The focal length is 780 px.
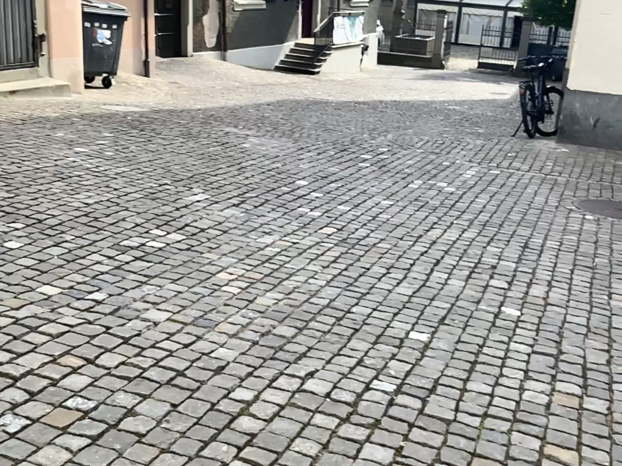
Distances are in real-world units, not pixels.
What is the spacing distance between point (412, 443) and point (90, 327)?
1.47 meters

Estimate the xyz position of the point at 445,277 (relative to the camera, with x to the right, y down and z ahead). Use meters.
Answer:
(0.78, 0.26, 4.47)

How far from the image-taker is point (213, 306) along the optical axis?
12.1 feet

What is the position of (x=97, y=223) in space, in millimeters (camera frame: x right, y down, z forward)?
(-1313, -61, 4831)

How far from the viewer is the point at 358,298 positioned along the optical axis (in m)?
3.98

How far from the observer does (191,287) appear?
3.90 meters

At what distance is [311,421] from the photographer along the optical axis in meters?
2.70

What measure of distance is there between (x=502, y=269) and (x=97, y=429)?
2.91 metres

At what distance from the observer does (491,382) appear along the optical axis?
10.4ft

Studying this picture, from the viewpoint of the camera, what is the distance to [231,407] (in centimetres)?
274

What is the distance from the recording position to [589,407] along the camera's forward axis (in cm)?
303

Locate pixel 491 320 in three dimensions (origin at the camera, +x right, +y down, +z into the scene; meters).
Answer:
(0.91, 0.44, 3.86)

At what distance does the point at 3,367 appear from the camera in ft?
9.35

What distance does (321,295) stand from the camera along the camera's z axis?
3.99 meters
